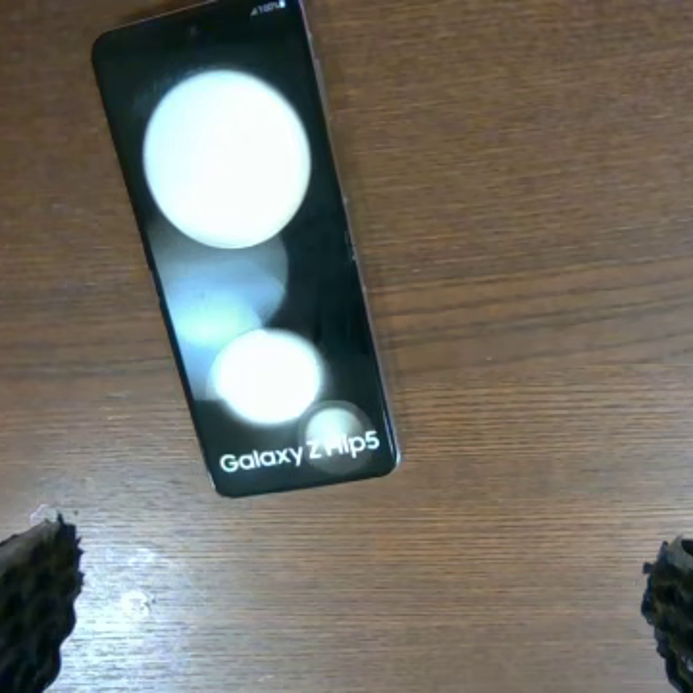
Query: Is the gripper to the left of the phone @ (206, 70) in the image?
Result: No
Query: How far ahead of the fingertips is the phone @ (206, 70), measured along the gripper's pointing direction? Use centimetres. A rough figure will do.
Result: 14 centimeters
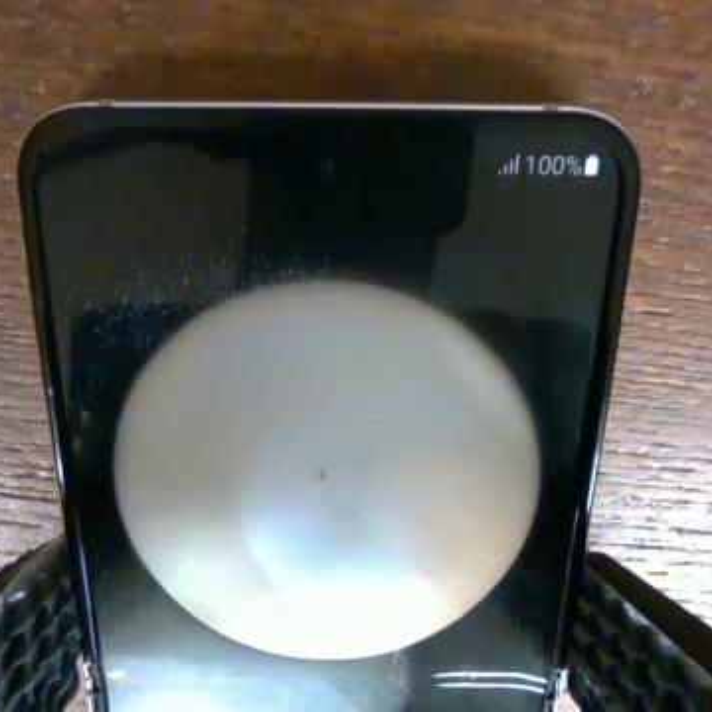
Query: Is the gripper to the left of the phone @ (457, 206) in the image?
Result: Yes
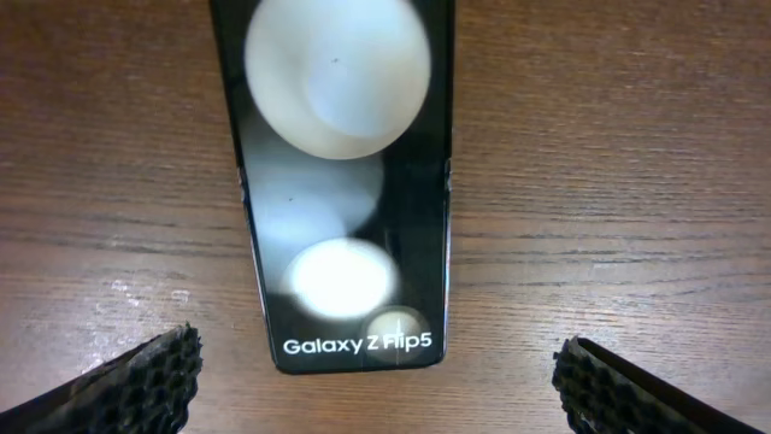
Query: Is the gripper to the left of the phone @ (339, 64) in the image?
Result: No
